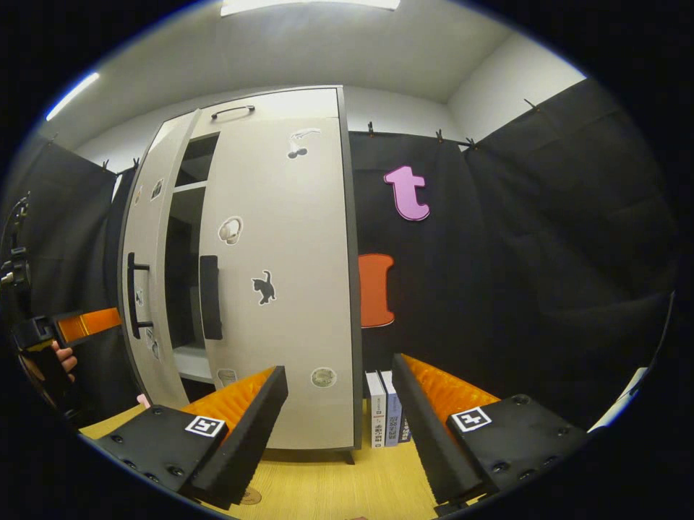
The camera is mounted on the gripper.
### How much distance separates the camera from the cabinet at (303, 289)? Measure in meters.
about 0.346 meters

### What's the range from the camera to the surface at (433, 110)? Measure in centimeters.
about 160.7 centimeters

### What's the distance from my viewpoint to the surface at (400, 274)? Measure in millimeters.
about 846 millimeters

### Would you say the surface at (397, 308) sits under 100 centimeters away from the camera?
yes

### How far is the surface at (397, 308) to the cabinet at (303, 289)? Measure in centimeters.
about 57.1 centimeters

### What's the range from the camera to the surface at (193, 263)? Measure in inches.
about 24.8 inches

